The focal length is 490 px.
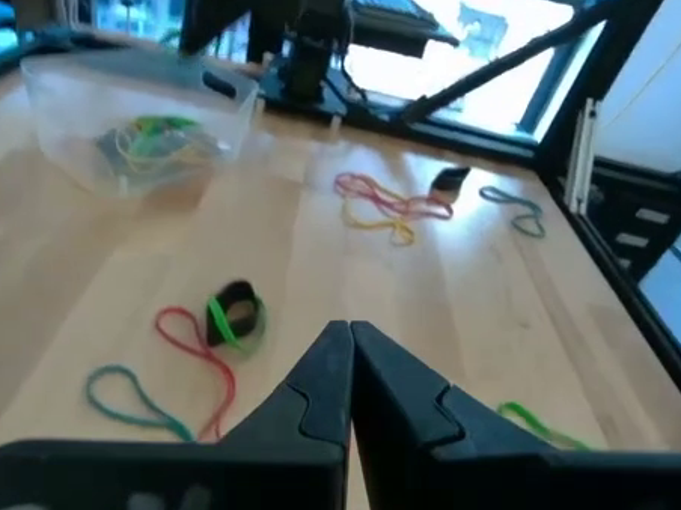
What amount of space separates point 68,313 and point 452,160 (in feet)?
1.741

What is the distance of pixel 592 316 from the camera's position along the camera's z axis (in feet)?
1.545

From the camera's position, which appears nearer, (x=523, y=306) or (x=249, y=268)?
(x=249, y=268)

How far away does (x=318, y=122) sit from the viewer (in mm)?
672

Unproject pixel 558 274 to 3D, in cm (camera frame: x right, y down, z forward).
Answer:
(21.7, 2.0, 51.5)

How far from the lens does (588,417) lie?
363mm

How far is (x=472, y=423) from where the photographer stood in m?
0.064

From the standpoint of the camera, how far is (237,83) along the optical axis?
0.519m

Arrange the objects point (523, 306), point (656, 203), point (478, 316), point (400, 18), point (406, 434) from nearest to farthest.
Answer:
point (406, 434), point (478, 316), point (523, 306), point (656, 203), point (400, 18)

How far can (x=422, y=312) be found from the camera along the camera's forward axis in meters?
0.407

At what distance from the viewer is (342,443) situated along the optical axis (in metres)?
0.060

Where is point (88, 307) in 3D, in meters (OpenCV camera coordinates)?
(-0.171, 0.036, 0.313)

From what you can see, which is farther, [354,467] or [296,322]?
[296,322]

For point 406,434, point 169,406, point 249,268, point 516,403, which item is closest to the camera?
point 406,434

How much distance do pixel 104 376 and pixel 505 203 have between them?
0.497 m

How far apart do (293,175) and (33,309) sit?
12.05 inches

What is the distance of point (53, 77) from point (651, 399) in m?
0.707

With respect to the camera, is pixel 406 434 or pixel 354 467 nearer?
pixel 406 434

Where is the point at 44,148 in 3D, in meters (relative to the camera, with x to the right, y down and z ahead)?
(-0.285, -0.103, 0.440)

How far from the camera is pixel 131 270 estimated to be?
0.352m

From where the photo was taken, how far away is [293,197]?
0.499 meters

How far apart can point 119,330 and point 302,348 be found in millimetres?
123

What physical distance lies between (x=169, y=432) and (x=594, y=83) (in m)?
0.655
